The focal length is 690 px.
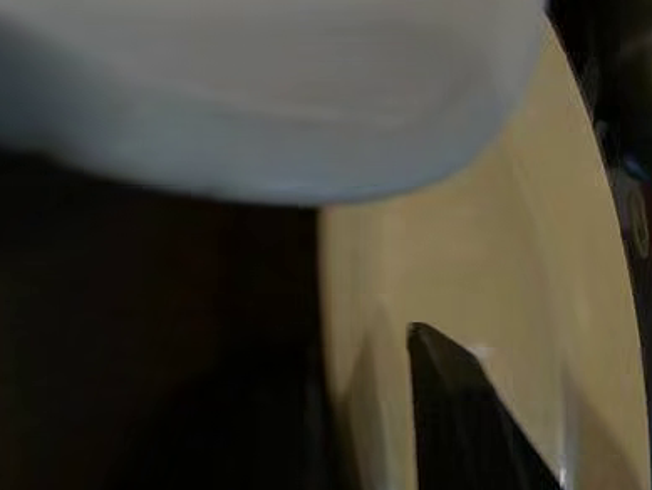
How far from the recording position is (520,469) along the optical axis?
0.249 feet

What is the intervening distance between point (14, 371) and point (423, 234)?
8.7 cm

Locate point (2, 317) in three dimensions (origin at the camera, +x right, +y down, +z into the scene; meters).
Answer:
(-0.039, 0.009, 0.081)

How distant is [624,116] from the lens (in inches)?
12.56

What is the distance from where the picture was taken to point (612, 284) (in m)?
0.234

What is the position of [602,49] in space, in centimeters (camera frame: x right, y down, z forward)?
(12.5, -8.9, 31.5)

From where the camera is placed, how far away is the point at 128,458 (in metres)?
0.086

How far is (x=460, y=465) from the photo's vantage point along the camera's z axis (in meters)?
0.075

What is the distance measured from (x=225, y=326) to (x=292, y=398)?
0.019 meters

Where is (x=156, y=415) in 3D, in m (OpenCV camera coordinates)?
(-0.022, 0.022, 0.086)

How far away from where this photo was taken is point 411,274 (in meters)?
0.138

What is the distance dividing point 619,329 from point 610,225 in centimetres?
3.7

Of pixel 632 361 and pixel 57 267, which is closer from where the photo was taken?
pixel 57 267

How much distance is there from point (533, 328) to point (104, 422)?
14.8 cm

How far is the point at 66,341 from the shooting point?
0.282 feet

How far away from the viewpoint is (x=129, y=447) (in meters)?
0.086

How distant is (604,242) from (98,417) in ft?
0.648

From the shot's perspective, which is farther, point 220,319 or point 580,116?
point 580,116

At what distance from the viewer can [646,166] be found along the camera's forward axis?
336mm

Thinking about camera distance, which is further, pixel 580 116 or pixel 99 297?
pixel 580 116

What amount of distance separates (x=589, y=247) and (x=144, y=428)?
0.186 metres
